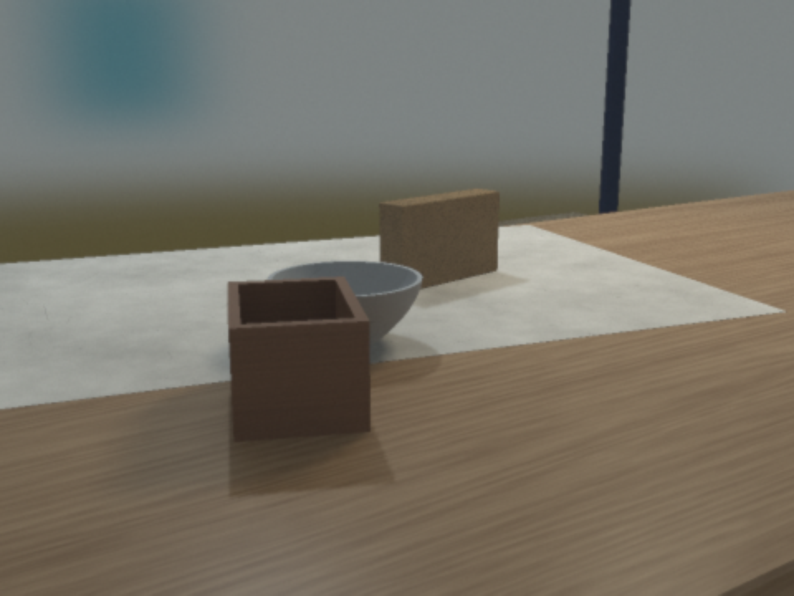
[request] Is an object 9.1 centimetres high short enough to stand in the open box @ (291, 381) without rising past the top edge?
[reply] no
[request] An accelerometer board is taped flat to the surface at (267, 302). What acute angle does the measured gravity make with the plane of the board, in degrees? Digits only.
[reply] 0
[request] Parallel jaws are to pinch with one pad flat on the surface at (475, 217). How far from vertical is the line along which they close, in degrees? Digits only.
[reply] 90
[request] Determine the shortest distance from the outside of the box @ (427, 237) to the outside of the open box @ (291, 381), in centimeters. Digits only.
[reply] 16.9
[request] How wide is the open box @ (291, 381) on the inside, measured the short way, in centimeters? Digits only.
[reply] 5.1
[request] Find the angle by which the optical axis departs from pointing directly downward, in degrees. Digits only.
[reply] 75
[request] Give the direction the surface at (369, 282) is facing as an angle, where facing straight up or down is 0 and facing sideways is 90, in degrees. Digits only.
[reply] 63
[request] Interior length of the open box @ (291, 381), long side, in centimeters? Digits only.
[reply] 7.5
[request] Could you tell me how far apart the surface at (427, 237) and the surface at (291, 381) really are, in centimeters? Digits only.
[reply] 28.4
